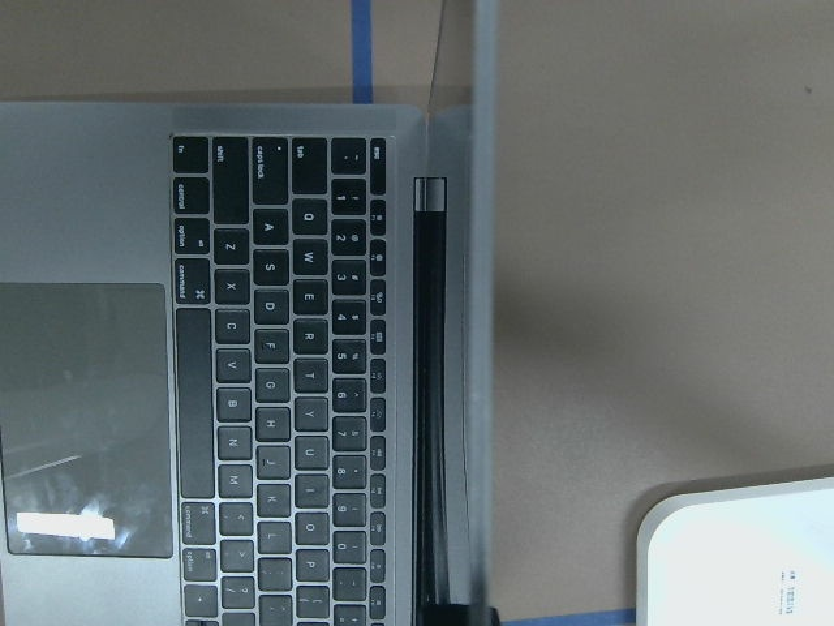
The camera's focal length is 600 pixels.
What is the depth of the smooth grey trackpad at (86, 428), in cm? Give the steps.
Real size ≈ 13.7 cm
Edges: (86, 284), (86, 554)
Apparent size = 554 − 284 = 270 px
Depth = focal length × real size ÷ apparent size = 600 × 13.7 ÷ 270 = 30.4 cm
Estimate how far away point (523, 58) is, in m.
0.31
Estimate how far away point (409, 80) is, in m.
0.31
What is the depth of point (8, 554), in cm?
30.4
